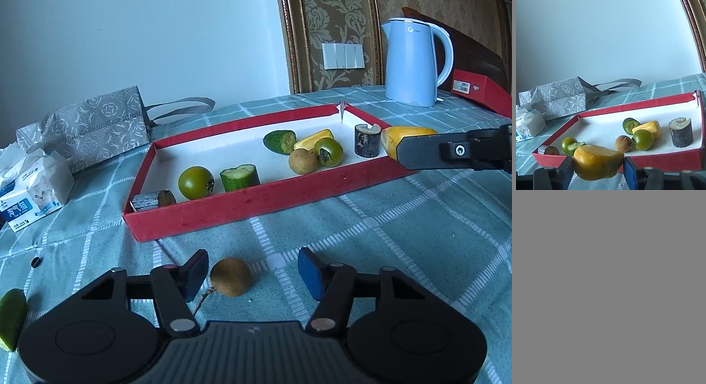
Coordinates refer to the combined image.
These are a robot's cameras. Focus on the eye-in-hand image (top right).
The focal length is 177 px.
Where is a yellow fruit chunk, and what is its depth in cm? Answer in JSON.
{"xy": [598, 165], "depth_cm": 12.1}
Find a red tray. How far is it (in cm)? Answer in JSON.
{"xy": [663, 162], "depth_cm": 20.0}
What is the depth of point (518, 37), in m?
0.91
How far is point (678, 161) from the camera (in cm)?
19.1
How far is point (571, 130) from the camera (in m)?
0.45
